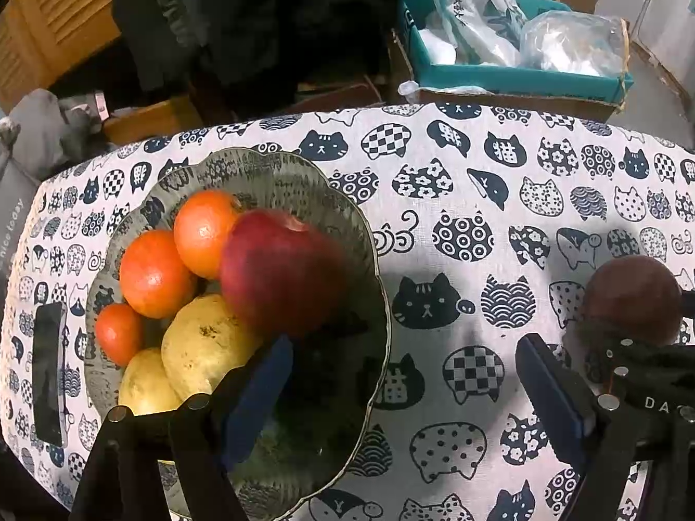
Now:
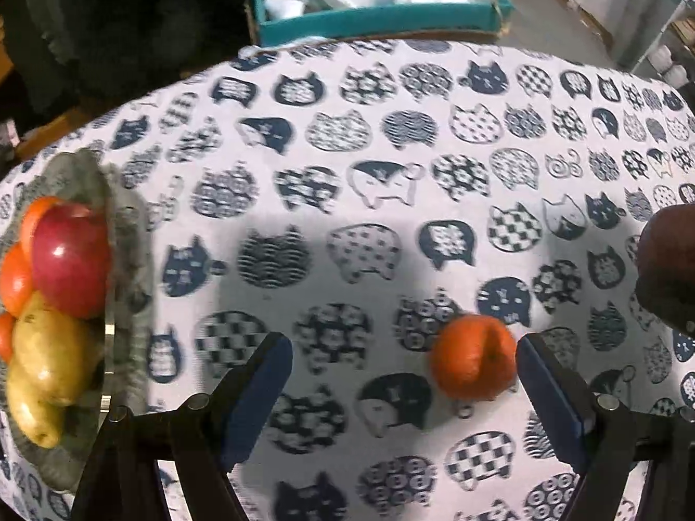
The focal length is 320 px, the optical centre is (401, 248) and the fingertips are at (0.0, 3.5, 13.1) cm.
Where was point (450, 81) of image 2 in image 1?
[613, 164]
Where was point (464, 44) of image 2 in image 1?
[619, 128]
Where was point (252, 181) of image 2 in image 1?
[488, 231]
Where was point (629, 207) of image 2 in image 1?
out of view
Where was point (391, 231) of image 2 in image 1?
[584, 288]
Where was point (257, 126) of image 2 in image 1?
[478, 177]
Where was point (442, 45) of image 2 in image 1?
[605, 129]
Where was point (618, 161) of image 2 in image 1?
out of view
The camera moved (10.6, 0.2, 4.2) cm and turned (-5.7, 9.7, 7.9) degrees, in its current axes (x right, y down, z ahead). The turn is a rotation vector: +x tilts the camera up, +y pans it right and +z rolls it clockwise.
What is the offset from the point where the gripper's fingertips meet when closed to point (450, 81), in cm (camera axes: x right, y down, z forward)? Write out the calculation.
Same point in image 1: (613, 164)
Lens distortion: too large to triangulate
Depth ≈ 22.8 cm
Right of the camera ≈ 3.9 cm
Down from the camera ≈ -13.3 cm
Offset = (right, down, depth) − fingertips = (3.9, -13.3, 22.8) − (0.0, 3.5, 13.1) = (3.9, -16.8, 9.7) cm
Between the fingers? no
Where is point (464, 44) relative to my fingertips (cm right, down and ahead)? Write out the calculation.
Same point in image 1: (619, 128)
Lens distortion: too large to triangulate
Depth ≈ 23.8 cm
Right of the camera ≈ 5.6 cm
Down from the camera ≈ -18.1 cm
Offset = (right, down, depth) − fingertips = (5.6, -18.1, 23.8) − (0.0, 3.5, 13.1) = (5.6, -21.6, 10.7) cm
Between the fingers? no
